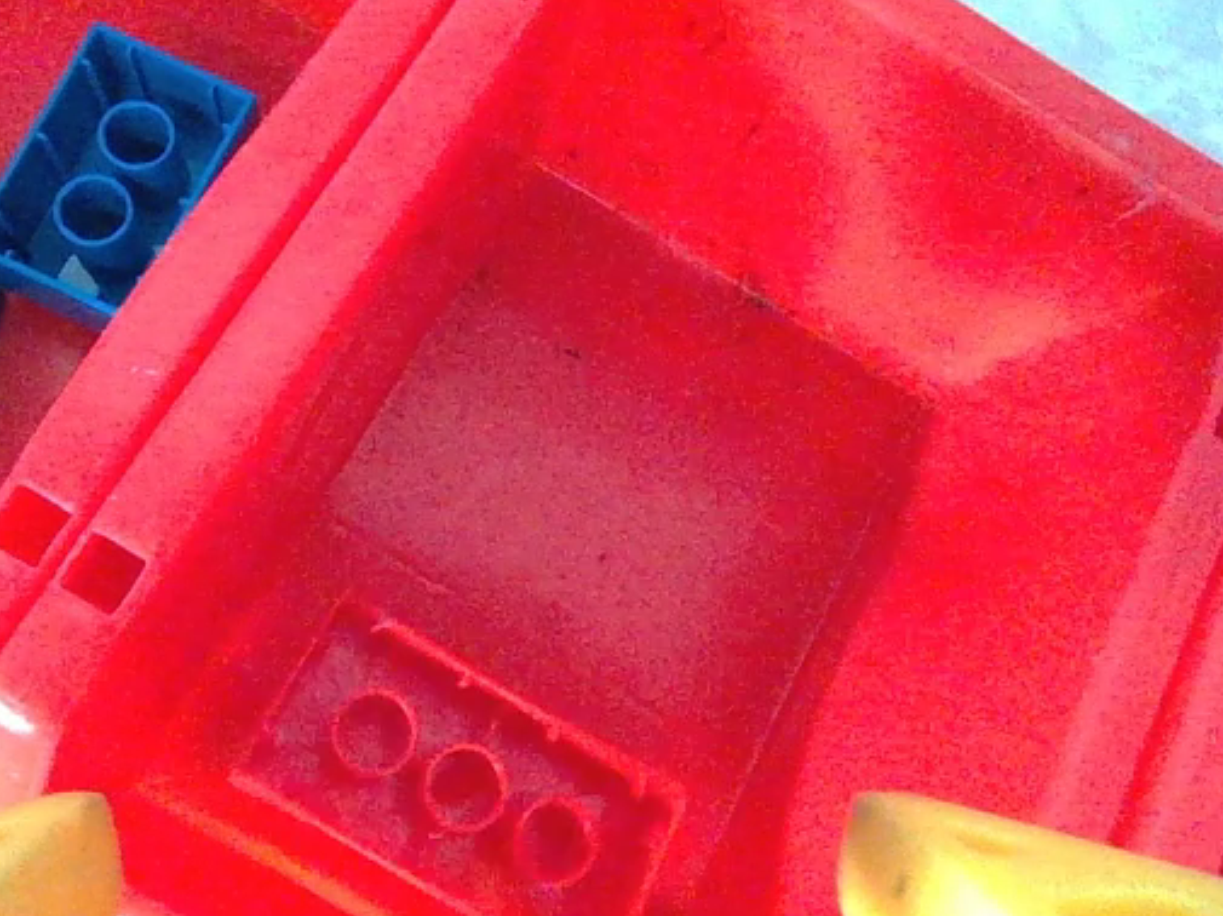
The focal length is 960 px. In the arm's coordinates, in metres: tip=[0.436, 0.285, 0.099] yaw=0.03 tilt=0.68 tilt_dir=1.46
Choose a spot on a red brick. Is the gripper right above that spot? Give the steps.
Red brick: pixel (458, 791)
Spot straight below the gripper: (427, 776)
Error right in the picture ≈ 0.005 m
Error up in the picture ≈ -0.003 m
Picture right, in the arm's axes = (cos(yaw), sin(yaw)) = (cos(0.03), sin(0.03)) = (1.000, 0.030)
Picture up, in the arm's axes = (-sin(yaw), cos(yaw)) = (-0.030, 1.000)
Move = error right * picture right + error up * picture up = 0.005 * (1.000, 0.030) + (-0.003) * (-0.030, 1.000) = (0.005, -0.003) m
Target = tip + move = (0.436, 0.285) + (0.005, -0.003) = (0.441, 0.282) m
Distance to move = sqrt(0.005^2 + (-0.003)^2) = 0.006 m
Lined up (within 0.02 m)? 0.006 < 0.02, so yes
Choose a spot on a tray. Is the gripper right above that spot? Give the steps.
Tray: pixel (739, 161)
Spot straight below the gripper: (427, 776)
Error right in the picture ≈ 0.051 m
Error up in the picture ≈ 0.105 m
Picture right, in the arm's axes = (cos(yaw), sin(yaw)) = (cos(0.03), sin(0.03)) = (1.000, 0.030)
Picture up, in the arm's axes = (-sin(yaw), cos(yaw)) = (-0.030, 1.000)
Move = error right * picture right + error up * picture up = 0.051 * (1.000, 0.030) + 0.105 * (-0.030, 1.000) = (0.048, 0.107) m
Target = tip + move = (0.436, 0.285) + (0.048, 0.107) = (0.484, 0.392) m
Distance to move = sqrt(0.048^2 + 0.107^2) = 0.117 m
Lined up (within 0.02 m)? 0.117 >= 0.02, so no
